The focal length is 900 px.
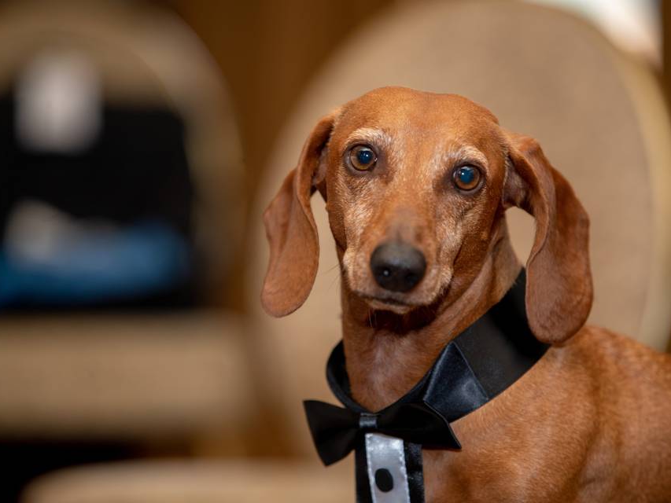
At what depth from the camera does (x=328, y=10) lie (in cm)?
210

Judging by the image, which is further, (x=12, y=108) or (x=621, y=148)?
(x=12, y=108)

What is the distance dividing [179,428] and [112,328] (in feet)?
0.88

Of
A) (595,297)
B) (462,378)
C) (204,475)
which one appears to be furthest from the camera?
(204,475)

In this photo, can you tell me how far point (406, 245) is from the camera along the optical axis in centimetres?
54

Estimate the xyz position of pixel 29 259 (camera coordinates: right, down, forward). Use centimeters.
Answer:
(-73, 2, 215)

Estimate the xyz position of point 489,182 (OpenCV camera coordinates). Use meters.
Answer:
(0.10, -0.04, 0.59)

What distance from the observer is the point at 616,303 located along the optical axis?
93 cm

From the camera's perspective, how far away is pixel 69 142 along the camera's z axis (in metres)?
2.28

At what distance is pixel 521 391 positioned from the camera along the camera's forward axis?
586mm

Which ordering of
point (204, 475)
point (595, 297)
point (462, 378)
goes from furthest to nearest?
1. point (204, 475)
2. point (595, 297)
3. point (462, 378)

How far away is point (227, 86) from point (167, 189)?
299 millimetres

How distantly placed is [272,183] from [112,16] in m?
1.24

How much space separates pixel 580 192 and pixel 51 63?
1680 mm

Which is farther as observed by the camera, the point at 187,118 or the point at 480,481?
the point at 187,118

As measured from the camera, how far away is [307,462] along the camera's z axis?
1.33 metres

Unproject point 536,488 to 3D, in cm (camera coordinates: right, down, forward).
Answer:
(13, 15, 56)

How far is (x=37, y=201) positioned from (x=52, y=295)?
0.79 feet

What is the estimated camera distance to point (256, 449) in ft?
7.06

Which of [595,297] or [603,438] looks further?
[595,297]

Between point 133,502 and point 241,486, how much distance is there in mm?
149

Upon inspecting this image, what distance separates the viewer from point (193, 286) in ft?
7.40

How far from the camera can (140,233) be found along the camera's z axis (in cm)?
225
